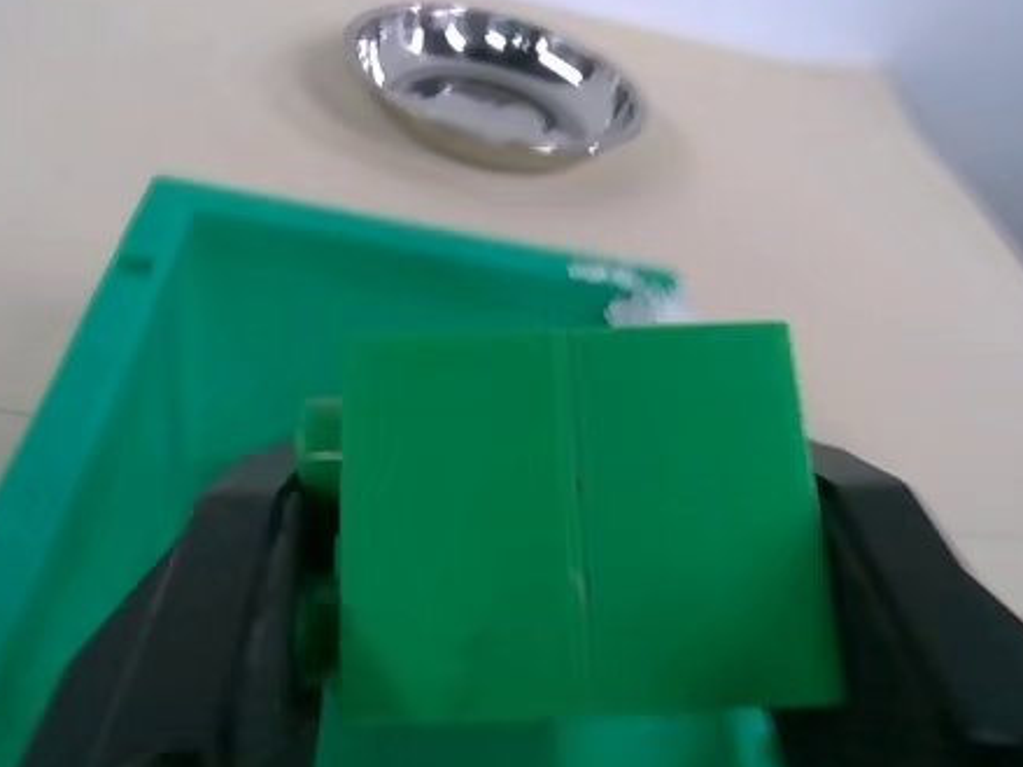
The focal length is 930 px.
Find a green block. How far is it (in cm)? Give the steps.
Location: (572, 521)
Opposite edges: (341, 534), (818, 511)
Apparent size = √((818 − 341)² + (534 − 511)²) = 478 px
True size ≈ 4.0 cm
Depth = focal length × true size ÷ apparent size = 930 × 4.0 ÷ 478 = 7.8 cm
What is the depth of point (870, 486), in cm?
7.9
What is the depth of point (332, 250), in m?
0.222
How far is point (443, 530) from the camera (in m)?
0.077
